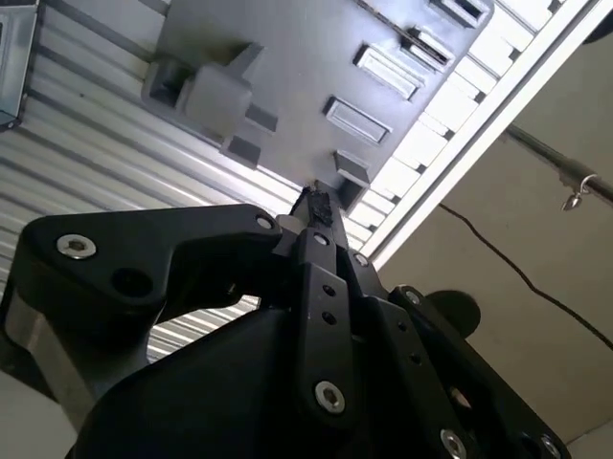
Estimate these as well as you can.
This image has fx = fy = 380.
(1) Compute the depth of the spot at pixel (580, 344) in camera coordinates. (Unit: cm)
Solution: 171.2 centimetres
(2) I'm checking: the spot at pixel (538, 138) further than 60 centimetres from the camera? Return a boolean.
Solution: True
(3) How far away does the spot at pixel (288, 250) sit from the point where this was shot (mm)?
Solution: 114 millimetres
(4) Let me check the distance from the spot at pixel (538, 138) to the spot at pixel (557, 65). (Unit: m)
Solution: 1.009 metres
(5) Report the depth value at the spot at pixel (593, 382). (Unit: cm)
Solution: 186.9 centimetres
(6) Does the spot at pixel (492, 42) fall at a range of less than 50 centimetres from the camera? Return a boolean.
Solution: True
